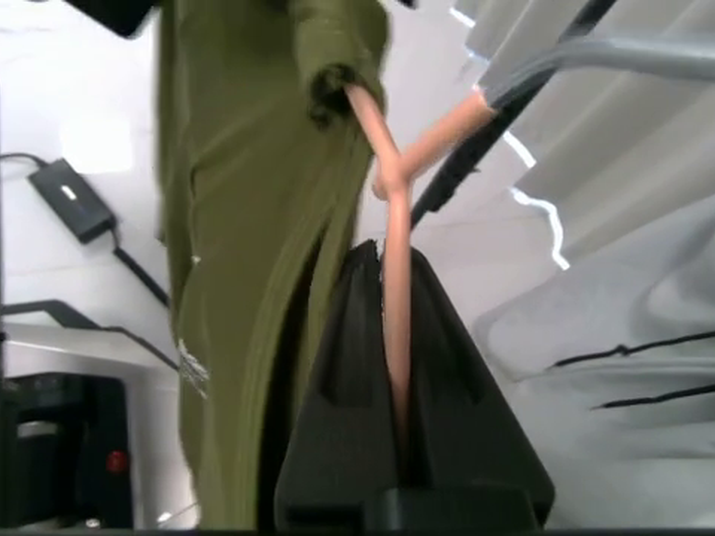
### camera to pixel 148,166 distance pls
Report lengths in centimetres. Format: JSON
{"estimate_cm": 123.2}

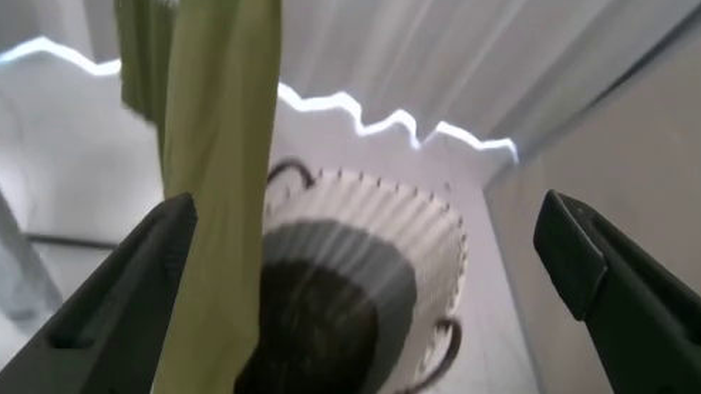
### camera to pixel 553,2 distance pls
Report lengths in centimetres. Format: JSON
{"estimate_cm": 110.2}

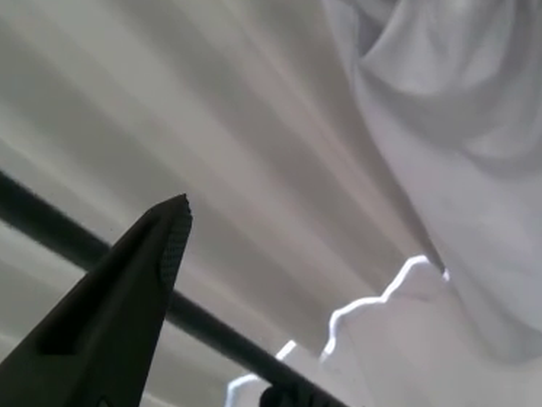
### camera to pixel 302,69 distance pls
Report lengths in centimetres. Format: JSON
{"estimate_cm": 88.2}

